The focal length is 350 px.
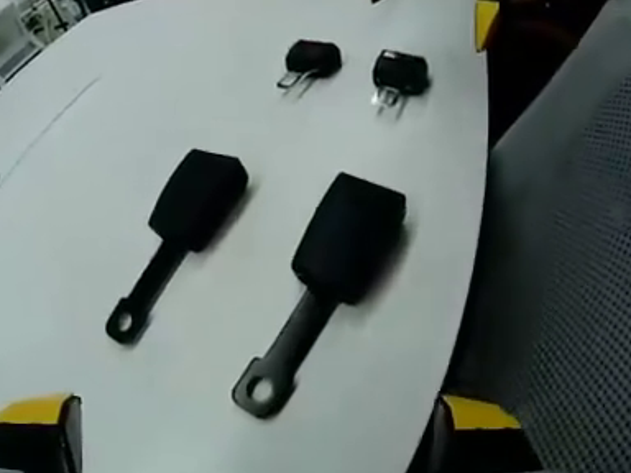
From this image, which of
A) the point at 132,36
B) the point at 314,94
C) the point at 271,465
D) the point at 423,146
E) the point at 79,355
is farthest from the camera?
the point at 132,36

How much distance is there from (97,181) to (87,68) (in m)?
0.33

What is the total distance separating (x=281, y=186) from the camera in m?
0.27

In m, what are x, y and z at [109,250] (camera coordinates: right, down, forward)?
(-0.170, 0.013, 0.253)

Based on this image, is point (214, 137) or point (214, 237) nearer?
point (214, 237)

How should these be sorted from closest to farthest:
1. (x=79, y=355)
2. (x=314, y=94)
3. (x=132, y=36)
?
(x=79, y=355)
(x=314, y=94)
(x=132, y=36)

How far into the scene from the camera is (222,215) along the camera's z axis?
0.830 ft

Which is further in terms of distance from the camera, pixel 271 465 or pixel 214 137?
pixel 214 137

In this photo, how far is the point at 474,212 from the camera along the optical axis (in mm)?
239

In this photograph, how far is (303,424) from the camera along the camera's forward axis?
18.0cm

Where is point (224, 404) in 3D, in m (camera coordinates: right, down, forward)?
(-0.051, 0.103, 0.188)

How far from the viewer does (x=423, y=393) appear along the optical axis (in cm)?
18.3

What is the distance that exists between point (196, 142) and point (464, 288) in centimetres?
26.1

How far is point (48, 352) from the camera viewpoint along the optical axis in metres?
0.21

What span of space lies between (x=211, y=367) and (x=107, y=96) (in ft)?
1.30

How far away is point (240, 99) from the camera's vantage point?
1.091 ft

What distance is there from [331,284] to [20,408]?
0.17 m

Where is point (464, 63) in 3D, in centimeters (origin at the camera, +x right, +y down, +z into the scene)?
(17.7, -18.9, 33.4)

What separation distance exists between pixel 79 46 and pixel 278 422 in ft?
2.61

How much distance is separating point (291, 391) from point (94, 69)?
0.57 meters

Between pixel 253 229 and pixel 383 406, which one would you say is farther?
pixel 253 229

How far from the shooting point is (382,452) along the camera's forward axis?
16.8 cm

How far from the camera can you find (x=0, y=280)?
247 millimetres
